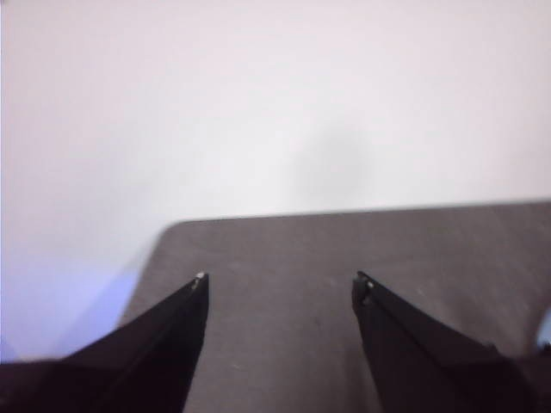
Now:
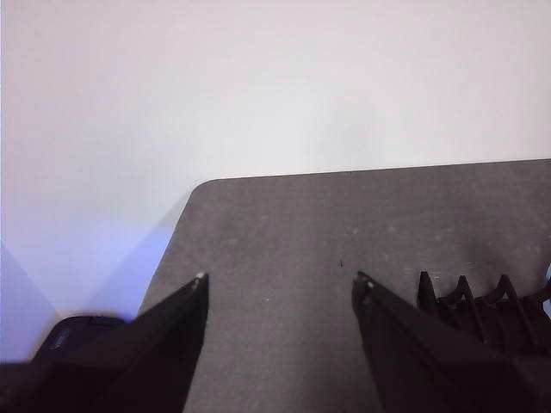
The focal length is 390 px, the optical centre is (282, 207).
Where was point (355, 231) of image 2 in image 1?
[332, 283]
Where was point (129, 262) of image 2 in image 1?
[94, 306]
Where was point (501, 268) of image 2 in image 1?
[486, 326]
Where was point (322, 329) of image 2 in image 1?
[294, 403]
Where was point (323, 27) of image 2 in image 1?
[296, 68]
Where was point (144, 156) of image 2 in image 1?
[108, 196]
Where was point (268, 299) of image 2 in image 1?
[235, 365]
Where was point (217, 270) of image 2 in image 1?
hidden
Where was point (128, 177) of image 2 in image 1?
[92, 218]
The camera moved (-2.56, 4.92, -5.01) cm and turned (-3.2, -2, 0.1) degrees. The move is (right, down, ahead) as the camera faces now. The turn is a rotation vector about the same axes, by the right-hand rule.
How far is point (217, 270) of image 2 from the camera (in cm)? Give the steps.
Same point in image 1: hidden, so can't triangulate
Estimated depth: about 71.6 cm
